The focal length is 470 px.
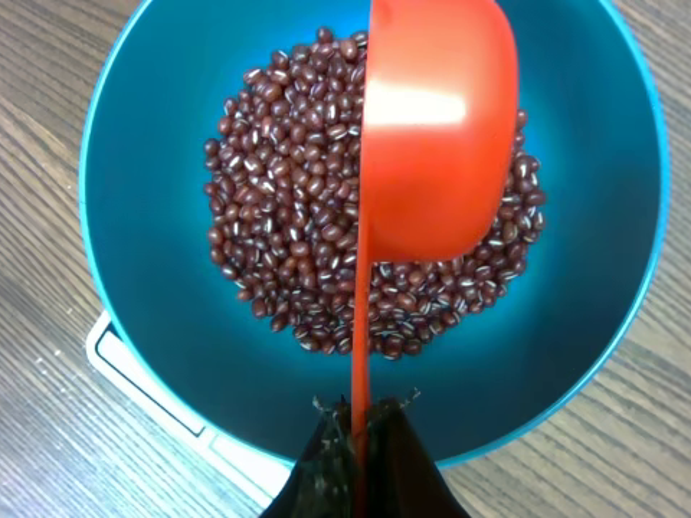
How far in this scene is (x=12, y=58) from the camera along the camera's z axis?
0.860ft

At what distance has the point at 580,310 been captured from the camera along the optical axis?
0.140m

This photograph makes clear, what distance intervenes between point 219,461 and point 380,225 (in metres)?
0.170

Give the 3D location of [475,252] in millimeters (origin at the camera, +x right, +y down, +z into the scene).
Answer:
(50, -3, 177)

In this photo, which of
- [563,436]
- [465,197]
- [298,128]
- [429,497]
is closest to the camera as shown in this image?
[429,497]

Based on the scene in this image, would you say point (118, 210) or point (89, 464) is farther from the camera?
point (89, 464)

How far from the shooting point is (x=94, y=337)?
0.234m

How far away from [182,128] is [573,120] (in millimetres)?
137

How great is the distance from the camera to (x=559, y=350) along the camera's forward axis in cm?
13.8

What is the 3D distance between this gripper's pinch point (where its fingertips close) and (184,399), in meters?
0.067

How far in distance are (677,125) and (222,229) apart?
217mm

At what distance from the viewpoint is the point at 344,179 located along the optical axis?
0.178 metres

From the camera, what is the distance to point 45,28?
26.0 cm

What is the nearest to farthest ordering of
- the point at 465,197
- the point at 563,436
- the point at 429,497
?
1. the point at 429,497
2. the point at 465,197
3. the point at 563,436

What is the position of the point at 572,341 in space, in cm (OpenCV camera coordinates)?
(6.8, 2.5, 13.5)

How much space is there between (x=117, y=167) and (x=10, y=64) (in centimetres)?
17.3

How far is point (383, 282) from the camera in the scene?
18.1 centimetres

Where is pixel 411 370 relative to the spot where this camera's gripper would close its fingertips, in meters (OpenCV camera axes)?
(0.019, 0.008, 0.083)

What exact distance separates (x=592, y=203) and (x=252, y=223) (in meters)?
0.120

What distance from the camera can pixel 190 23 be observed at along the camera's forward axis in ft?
0.505

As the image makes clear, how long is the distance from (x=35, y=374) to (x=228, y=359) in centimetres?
15.6

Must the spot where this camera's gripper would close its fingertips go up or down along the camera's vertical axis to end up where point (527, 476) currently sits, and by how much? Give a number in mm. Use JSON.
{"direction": "down", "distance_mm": 71}

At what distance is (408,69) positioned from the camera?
3.76 inches

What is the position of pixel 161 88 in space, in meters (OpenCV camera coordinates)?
(-0.061, -0.057, 0.159)

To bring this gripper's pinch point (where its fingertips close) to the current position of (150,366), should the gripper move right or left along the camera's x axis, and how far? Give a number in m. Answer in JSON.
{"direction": "left", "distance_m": 0.062}

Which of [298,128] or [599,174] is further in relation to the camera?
[298,128]

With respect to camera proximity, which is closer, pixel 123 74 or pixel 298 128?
pixel 123 74
